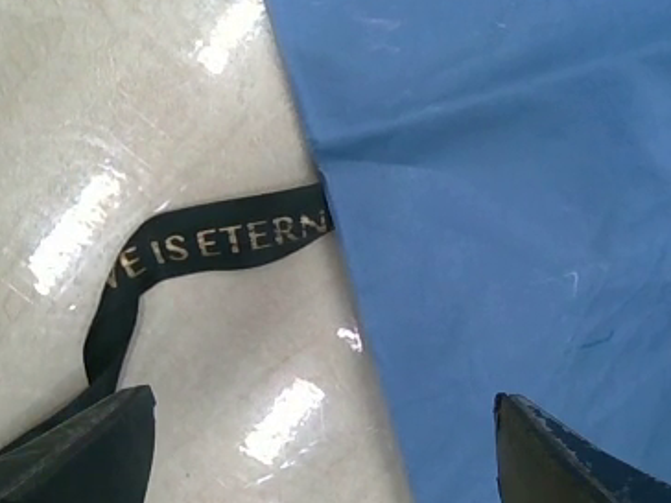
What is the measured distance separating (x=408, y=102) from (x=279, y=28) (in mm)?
49

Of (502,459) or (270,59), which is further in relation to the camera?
(270,59)

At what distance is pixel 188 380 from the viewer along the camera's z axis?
0.254 m

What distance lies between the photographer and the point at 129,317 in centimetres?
24.3

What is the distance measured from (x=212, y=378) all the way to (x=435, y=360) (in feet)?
0.264

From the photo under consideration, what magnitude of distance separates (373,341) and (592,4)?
14.0 cm

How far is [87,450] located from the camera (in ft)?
0.364

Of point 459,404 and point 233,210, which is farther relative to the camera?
point 459,404

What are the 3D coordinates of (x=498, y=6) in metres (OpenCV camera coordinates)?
(0.055, -0.083, 0.244)

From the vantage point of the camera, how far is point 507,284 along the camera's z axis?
25.8cm

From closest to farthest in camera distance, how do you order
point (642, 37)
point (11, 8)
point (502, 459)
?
point (502, 459), point (11, 8), point (642, 37)

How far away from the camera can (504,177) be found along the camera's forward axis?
252 mm

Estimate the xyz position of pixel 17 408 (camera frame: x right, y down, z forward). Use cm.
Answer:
(-11.0, 5.4, 24.8)

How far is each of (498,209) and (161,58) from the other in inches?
4.90

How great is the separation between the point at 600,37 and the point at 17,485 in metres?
0.231

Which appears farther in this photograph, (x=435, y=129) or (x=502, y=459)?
(x=435, y=129)

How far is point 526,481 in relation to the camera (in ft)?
0.392

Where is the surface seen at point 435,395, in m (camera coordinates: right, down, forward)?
(0.037, 0.053, 0.262)

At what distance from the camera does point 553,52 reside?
24.8 centimetres

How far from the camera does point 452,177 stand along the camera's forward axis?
0.820 ft

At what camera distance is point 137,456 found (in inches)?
5.37

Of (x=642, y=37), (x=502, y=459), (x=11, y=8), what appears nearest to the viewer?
(x=502, y=459)
